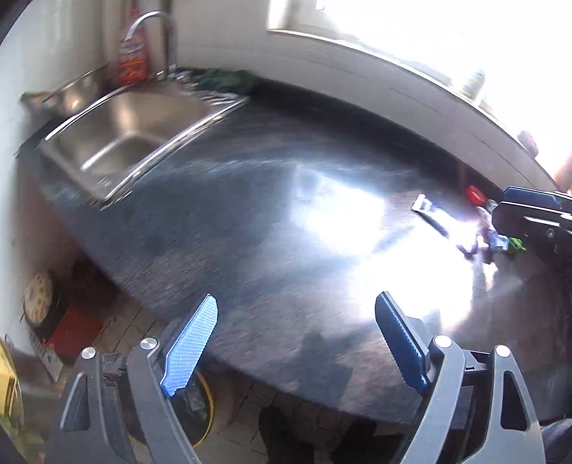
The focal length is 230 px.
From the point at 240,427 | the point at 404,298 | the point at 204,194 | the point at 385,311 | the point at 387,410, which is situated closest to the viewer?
the point at 385,311

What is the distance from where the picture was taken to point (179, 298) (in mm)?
206

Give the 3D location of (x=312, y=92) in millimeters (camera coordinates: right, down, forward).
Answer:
(59, -327, 472)

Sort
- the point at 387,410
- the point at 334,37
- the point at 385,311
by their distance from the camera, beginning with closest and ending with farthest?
the point at 385,311
the point at 387,410
the point at 334,37

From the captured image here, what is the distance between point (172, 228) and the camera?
0.821 ft

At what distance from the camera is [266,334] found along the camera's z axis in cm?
19.9

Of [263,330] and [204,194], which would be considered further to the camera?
[204,194]

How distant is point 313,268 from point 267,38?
525 millimetres

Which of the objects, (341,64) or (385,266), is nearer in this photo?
(385,266)

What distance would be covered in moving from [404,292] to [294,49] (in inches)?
20.84

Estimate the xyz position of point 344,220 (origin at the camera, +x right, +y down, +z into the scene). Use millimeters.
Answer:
(75, -14, 295)

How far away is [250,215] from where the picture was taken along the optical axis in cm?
27.8

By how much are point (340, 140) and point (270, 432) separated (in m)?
0.921

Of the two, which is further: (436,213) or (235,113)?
(235,113)

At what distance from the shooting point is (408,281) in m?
0.253

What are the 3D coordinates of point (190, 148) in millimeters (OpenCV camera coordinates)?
(-157, -136, 343)

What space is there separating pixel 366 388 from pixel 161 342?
7.56 inches

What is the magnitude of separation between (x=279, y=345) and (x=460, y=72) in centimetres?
60.6

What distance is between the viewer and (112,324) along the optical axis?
2.615 feet

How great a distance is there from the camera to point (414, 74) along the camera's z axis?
0.345m

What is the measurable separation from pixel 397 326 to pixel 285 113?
47.9cm

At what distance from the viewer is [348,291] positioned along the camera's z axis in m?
0.236

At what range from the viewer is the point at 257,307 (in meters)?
0.213
